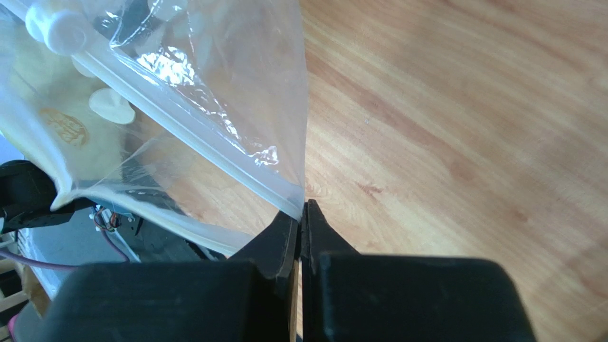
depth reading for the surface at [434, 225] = 25 cm
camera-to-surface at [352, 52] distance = 26 cm
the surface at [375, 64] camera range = 25 cm
